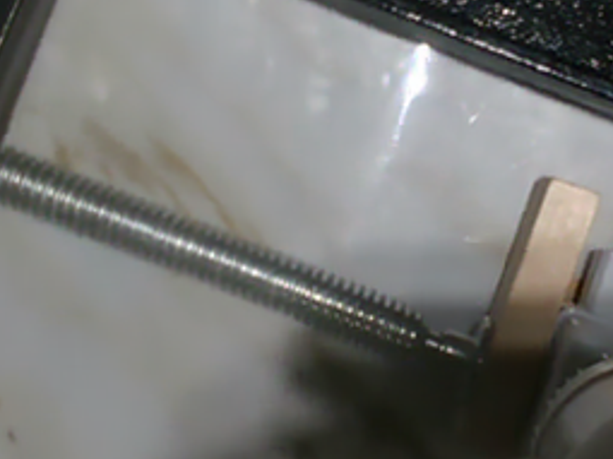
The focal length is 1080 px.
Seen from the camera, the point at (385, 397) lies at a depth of 315 mm.
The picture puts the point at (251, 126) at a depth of 315 mm.
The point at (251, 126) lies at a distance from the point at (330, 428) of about 90 mm.
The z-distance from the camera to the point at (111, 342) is 322 mm.
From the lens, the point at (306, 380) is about 317 mm away.
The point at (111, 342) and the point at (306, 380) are 56 mm apart.
